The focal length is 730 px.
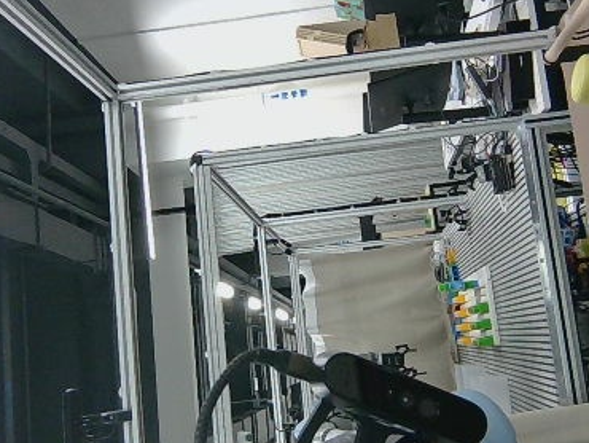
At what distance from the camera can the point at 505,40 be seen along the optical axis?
1.453m

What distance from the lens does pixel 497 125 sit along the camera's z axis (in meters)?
2.132

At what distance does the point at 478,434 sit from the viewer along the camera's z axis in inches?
13.93

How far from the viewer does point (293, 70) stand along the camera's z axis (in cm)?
156.4

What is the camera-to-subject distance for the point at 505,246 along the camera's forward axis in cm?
259.7

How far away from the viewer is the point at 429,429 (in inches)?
13.51

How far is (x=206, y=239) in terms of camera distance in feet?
7.425

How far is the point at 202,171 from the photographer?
2350 mm

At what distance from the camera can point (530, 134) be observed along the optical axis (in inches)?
82.35
